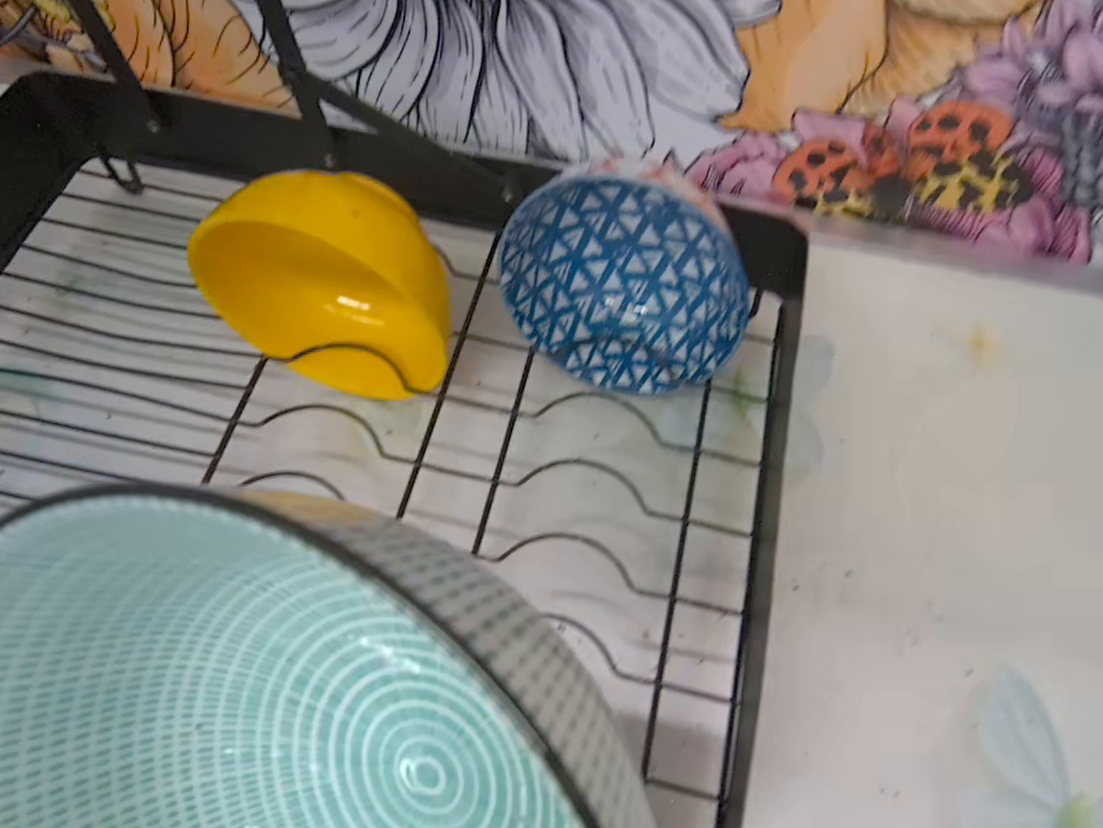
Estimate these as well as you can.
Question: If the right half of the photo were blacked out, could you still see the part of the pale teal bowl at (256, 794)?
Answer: yes

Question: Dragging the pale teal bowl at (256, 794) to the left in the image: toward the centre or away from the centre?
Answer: away from the centre

